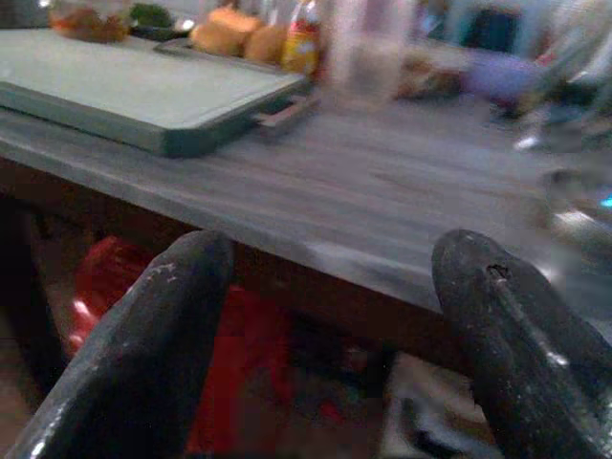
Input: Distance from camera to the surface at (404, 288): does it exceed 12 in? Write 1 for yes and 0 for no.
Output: 0
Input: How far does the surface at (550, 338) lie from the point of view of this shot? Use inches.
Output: 2.4 in
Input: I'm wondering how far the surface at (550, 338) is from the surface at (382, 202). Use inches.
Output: 9.5 in
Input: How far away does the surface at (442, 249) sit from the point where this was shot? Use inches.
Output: 3.9 in
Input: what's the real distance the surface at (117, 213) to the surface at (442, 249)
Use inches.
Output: 9.9 in
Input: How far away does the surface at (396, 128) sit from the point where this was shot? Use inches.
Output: 18.3 in
